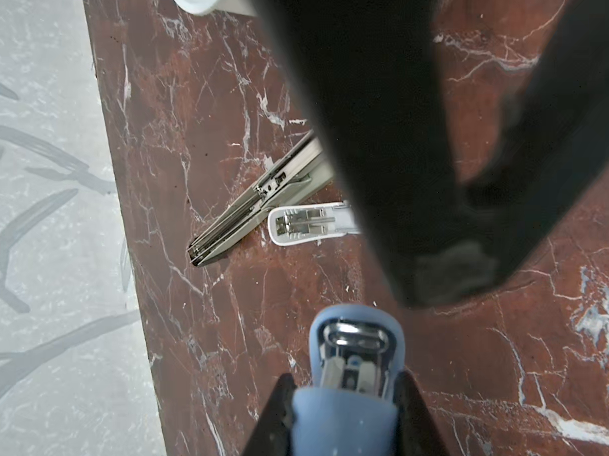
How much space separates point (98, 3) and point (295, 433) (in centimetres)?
59.8

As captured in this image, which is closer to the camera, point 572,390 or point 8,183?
point 572,390

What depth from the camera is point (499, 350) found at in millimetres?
190

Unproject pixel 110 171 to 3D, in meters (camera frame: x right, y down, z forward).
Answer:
(-0.312, -0.090, 0.593)

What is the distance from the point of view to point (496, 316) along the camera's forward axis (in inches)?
7.38

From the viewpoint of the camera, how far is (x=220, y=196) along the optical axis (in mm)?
365

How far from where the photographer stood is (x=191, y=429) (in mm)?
535

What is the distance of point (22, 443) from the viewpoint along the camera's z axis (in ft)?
1.769

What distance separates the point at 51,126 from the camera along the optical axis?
54.3 cm

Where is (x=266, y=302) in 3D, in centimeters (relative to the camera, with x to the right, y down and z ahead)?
(-3.4, 6.7, 34.5)

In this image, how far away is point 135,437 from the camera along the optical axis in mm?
633

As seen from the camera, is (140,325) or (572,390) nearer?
(572,390)

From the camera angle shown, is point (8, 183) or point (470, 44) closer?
point (470, 44)

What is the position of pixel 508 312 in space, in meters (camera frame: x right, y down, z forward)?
(0.117, 0.045, 0.182)

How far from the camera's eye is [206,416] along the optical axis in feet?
1.619

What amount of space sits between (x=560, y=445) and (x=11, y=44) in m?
0.731

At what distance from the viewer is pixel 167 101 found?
404 millimetres

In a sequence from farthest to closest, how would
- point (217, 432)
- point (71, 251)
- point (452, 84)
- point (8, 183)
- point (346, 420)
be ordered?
point (71, 251) > point (8, 183) > point (217, 432) > point (452, 84) > point (346, 420)

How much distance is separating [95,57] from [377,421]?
624 mm

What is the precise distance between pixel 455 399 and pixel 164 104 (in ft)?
1.326

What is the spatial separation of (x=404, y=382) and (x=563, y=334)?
136 millimetres

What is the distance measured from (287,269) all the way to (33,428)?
48.1 cm

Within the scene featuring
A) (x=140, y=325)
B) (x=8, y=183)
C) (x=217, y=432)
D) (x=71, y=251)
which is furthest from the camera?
(x=140, y=325)
